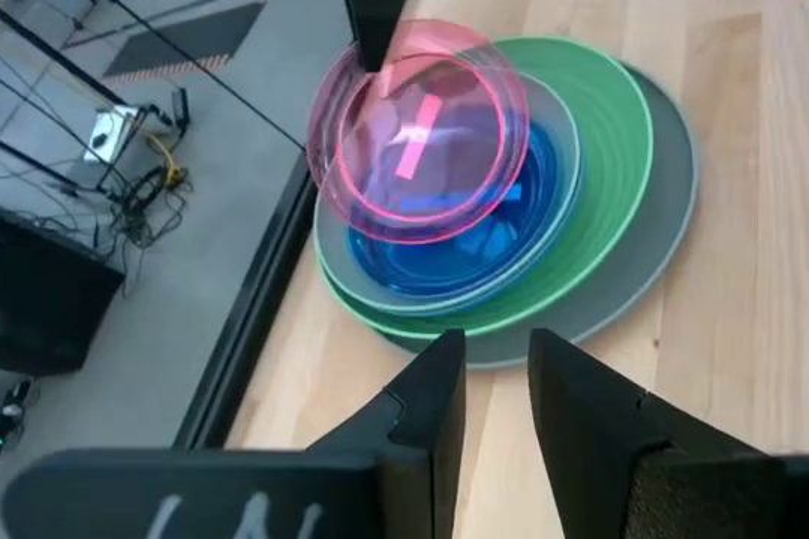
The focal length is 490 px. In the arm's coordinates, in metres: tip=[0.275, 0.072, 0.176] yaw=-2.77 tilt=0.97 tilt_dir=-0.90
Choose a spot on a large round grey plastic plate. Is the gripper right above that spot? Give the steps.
Large round grey plastic plate: at (594, 306)
Going straight down, the gripper lands at: (609, 480)
Error right in the image ~ 0.009 m (measured parallel to the ground, though from here the point appears left of the landing spot)
Error up in the image ~ 0.089 m
Image right, in the arm's axes = (cos(yaw), sin(yaw)) = (cos(-2.77), sin(-2.77)) = (-0.932, -0.363)
Image up, in the arm's axes = (-sin(yaw), cos(yaw)) = (0.363, -0.932)
Move = error right * image right + error up * image up = 0.009 * (-0.932, -0.363) + 0.089 * (0.363, -0.932) = (0.024, -0.086) m
New position = tip + move = (0.275, 0.072) + (0.024, -0.086) = (0.299, -0.014) m
Distance to move = sqrt(0.024**2 + (-0.086)**2) = 0.089 m
Lined up (within 0.02 m)? 0.089 >= 0.02, so no
